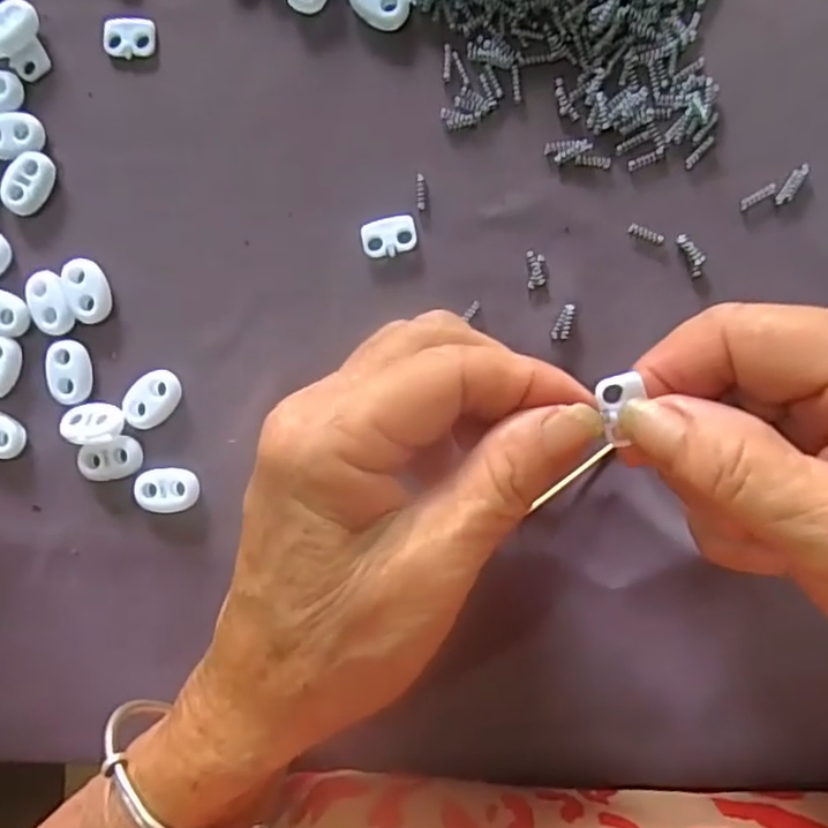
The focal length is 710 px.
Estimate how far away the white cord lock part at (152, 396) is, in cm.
25.0
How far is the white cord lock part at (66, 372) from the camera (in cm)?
25.1
